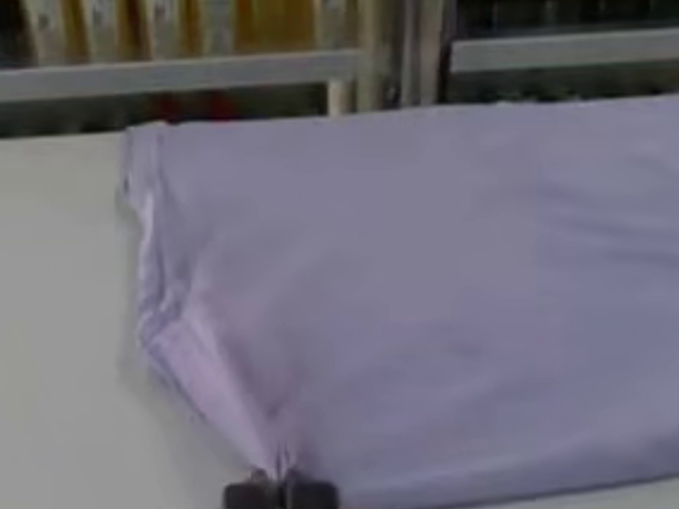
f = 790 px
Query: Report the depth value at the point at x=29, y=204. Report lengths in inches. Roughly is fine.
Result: That's 16 inches.
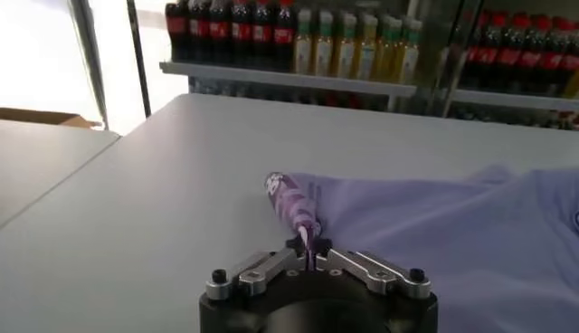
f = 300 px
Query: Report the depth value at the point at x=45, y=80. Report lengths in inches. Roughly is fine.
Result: That's 70 inches.
